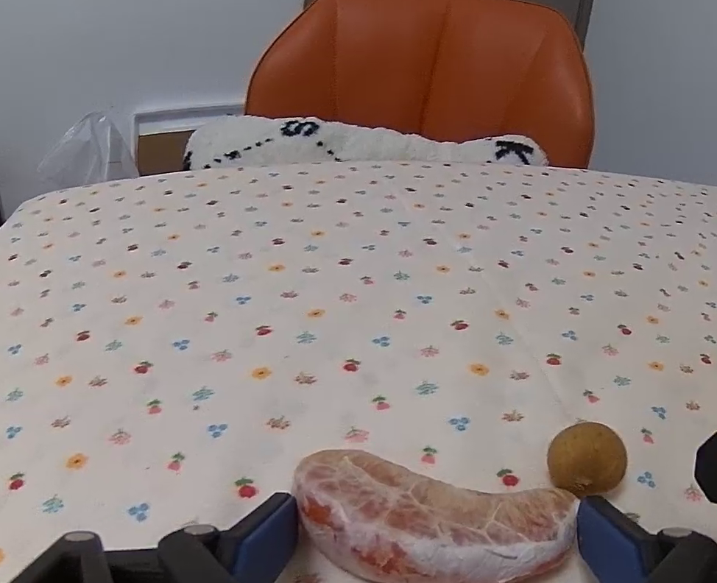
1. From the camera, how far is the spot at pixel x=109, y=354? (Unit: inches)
8.8 inches
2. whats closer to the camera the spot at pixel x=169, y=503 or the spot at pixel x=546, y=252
the spot at pixel x=169, y=503
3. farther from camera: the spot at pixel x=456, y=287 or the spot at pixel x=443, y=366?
the spot at pixel x=456, y=287
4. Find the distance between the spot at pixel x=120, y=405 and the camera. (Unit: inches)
7.8 inches
